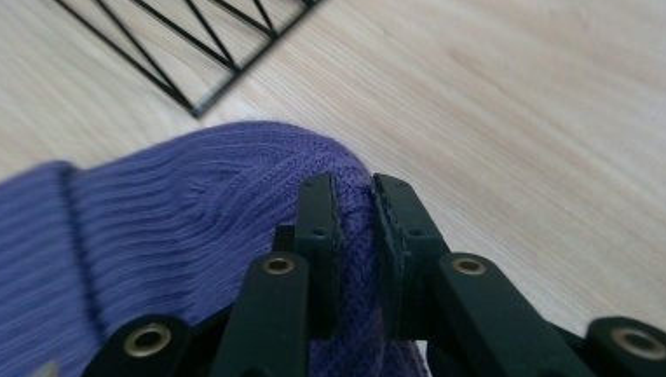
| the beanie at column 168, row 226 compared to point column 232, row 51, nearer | beanie at column 168, row 226 |
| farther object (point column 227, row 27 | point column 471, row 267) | point column 227, row 27 |
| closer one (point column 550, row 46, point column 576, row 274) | point column 576, row 274 |
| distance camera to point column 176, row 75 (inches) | 8.3 |
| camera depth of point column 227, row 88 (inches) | 8.1 |
